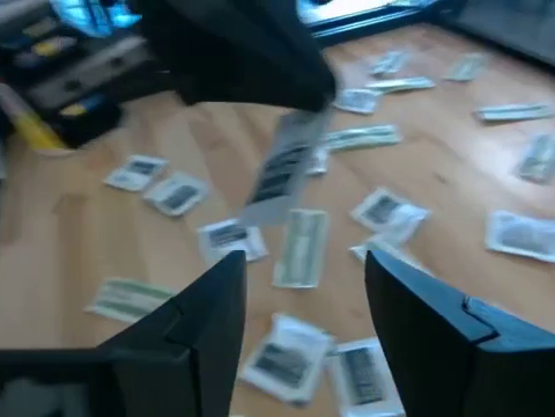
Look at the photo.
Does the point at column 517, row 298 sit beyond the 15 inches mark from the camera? no
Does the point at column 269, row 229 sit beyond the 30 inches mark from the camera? no
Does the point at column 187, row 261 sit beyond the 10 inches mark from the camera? yes
